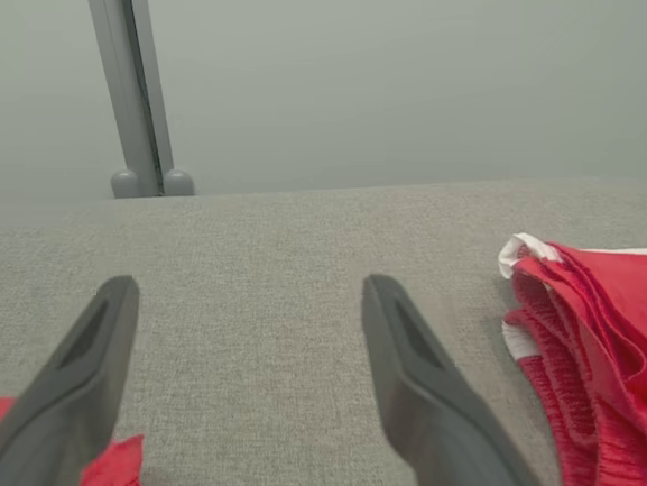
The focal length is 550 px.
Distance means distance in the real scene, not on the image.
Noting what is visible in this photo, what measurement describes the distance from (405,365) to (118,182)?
730 mm

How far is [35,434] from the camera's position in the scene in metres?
0.066

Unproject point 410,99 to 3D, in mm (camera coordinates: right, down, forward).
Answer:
(104, -176, 701)

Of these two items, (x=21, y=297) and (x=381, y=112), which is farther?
(x=381, y=112)

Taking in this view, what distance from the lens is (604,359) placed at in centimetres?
19.8

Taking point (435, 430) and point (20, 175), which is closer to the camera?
point (435, 430)

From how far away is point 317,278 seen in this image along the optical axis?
0.321m

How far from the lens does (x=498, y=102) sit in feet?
2.329

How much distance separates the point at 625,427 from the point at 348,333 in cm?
12.1

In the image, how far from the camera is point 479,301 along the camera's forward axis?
1.005ft

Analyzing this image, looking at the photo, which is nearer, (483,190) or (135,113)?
(483,190)

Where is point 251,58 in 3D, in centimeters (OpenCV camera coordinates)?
(-8.7, -22.1, 65.9)

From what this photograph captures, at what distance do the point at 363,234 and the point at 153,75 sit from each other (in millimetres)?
427

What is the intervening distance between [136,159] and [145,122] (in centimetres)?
5.5

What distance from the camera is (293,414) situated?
236 mm

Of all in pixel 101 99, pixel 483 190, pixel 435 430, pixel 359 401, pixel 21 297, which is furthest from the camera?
pixel 101 99

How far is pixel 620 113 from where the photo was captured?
0.729m

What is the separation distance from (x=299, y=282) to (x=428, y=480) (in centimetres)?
23.9

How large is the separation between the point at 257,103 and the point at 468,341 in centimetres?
49.2

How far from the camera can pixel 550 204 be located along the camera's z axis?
412mm

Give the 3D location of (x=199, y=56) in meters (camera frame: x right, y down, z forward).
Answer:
(-0.150, -0.224, 0.652)

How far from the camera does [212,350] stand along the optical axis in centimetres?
26.6

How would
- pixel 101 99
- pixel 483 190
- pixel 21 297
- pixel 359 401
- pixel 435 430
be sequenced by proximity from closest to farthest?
1. pixel 435 430
2. pixel 359 401
3. pixel 21 297
4. pixel 483 190
5. pixel 101 99
